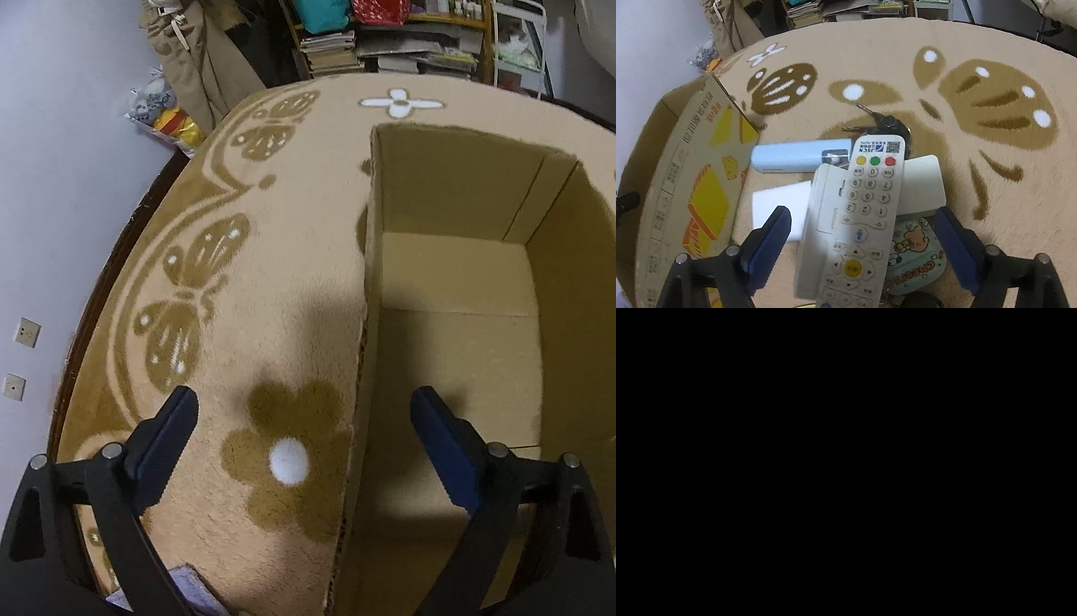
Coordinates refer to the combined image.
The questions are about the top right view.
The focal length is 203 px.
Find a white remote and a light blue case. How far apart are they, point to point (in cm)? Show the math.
White remote: at (866, 224), depth ≈ 13.0 cm
Light blue case: at (797, 159), depth ≈ 18.7 cm
Difference in the image plane ≈ 7.8 cm
Depth difference = 18.7 - 13.0 = 5.7 cm
Total distance = sqrt(difference in the image plane^2 + depth difference^2) = sqrt(7.8^2 + 5.7^2) = 9.7 cm
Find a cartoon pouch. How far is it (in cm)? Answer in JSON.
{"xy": [914, 257], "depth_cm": 12.4}
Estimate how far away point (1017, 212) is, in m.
0.135
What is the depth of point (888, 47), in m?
0.294
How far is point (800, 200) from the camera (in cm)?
16.3
